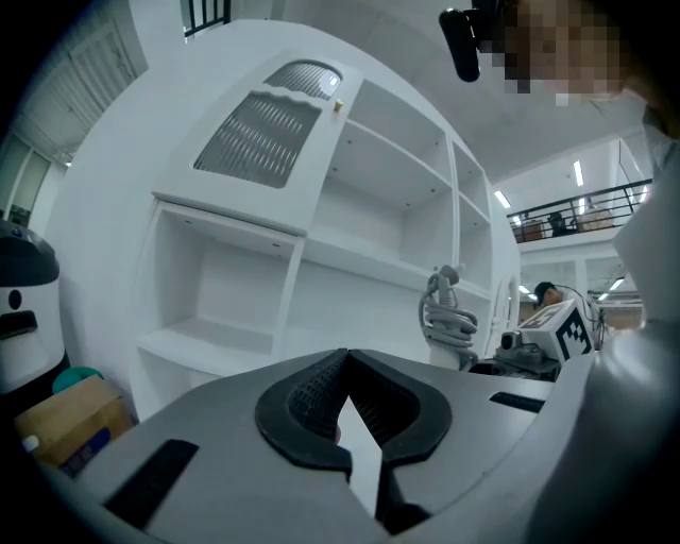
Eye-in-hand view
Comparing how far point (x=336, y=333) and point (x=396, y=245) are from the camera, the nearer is point (x=336, y=333).
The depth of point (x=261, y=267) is 17.5in.
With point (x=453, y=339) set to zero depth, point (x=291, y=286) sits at 5.0in.
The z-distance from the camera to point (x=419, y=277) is 15.3in.
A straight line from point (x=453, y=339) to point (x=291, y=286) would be 8.8in long.
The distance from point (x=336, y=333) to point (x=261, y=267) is 12.6in.
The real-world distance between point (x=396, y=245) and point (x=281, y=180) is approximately 19.5in.
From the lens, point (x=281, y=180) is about 9.4in away.
